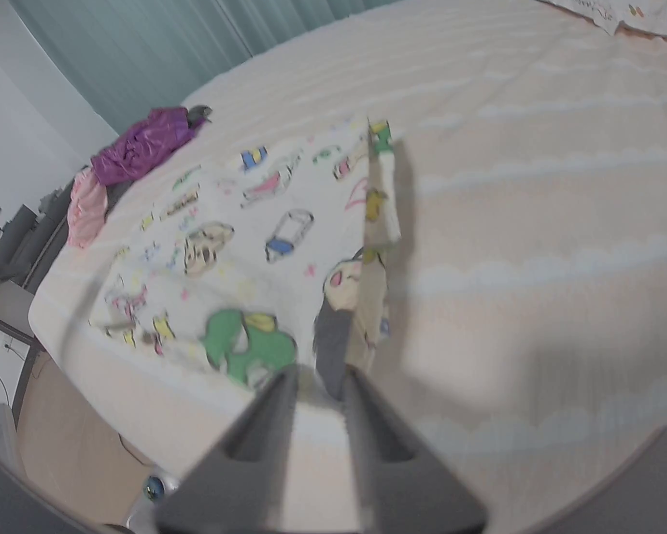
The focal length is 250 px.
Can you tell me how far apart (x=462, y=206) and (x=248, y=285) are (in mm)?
134

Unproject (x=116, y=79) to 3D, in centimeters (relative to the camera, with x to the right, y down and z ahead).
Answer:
(-171.5, -144.6, 120.2)

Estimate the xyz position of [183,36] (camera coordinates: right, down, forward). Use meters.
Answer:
(-0.936, -1.443, 1.011)

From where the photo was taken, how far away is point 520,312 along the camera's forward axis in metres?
0.105

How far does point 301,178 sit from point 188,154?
1.350 feet

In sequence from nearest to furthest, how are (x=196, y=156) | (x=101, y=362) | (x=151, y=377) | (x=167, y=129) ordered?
(x=151, y=377) < (x=101, y=362) < (x=196, y=156) < (x=167, y=129)

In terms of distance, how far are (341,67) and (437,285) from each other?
1.382 feet

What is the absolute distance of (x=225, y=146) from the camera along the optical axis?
1.140ft

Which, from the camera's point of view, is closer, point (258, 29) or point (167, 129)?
point (167, 129)

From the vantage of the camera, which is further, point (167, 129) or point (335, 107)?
point (167, 129)

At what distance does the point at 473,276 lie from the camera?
0.403 ft

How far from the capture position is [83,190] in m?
0.420

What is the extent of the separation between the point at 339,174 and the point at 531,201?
0.119 meters

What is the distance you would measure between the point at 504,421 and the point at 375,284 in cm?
8.2

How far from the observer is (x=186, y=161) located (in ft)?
1.300

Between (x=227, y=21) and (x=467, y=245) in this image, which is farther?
(x=227, y=21)

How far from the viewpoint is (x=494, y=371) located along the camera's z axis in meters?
0.098

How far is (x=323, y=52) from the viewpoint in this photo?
1.579ft

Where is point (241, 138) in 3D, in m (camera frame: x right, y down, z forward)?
(-0.140, -0.195, 0.336)

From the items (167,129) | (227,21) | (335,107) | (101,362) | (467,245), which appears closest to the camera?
(467,245)

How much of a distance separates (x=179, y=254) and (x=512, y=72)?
37.1 cm

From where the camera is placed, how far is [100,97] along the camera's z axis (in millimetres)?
1306

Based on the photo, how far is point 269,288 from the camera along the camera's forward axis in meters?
0.115
